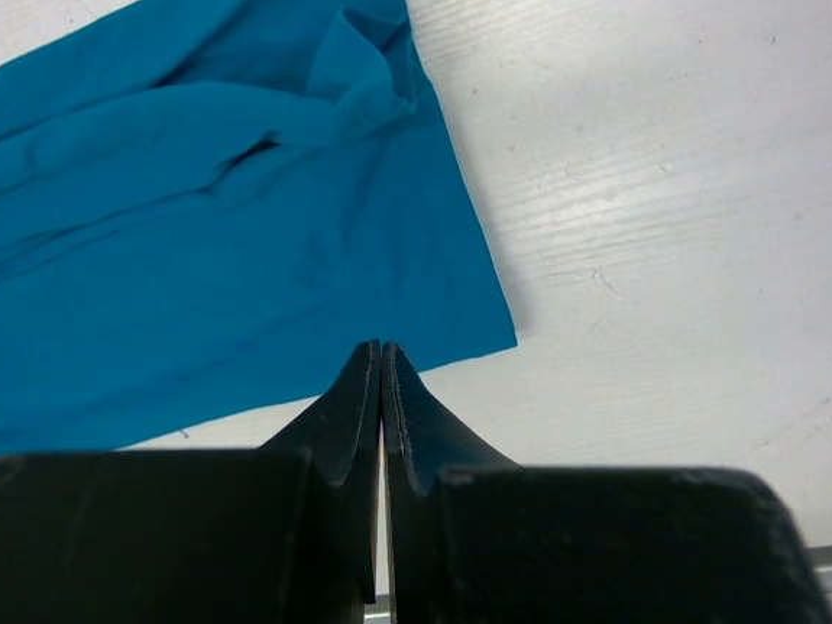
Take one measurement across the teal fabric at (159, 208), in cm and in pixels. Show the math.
Physical size ≈ 19.3 cm
Opposite edges: (110, 16), (213, 417)
Size in the image = √((213 - 110)² + (417 - 16)²) = 414 px
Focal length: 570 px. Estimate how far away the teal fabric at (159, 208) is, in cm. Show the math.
Distance = focal length · physical size / size in the image = 570 · 19.3 / 414 = 26.6 cm
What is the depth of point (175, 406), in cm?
29.7
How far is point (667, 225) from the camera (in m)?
0.24
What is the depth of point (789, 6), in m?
0.21
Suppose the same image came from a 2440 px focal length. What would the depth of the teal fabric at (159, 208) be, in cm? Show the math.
Distance = focal length · physical size / size in the image = 2440 · 19.3 / 414 = 113.7 cm
